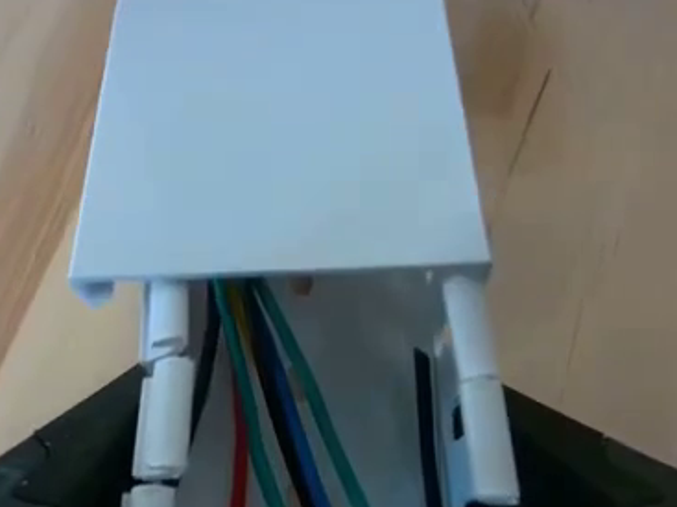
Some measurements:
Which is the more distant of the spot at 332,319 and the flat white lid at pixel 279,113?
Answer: the spot at 332,319
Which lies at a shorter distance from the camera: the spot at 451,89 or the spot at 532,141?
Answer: the spot at 451,89
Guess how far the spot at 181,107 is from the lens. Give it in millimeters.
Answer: 90mm
